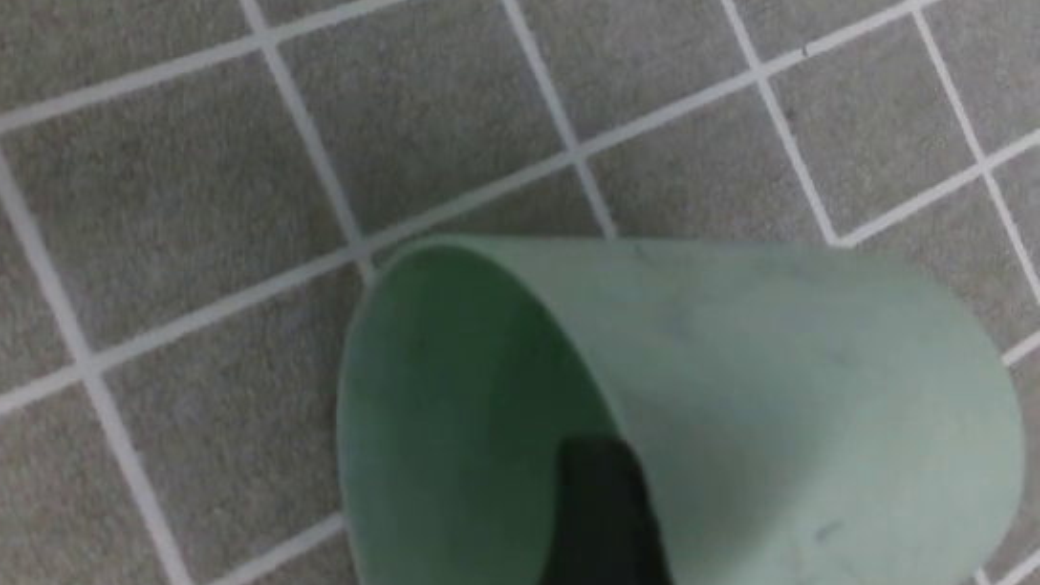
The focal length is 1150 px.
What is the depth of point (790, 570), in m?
0.142
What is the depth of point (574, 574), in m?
0.084
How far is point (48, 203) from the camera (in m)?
0.214
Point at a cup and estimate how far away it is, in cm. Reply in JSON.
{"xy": [773, 383], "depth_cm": 14.9}
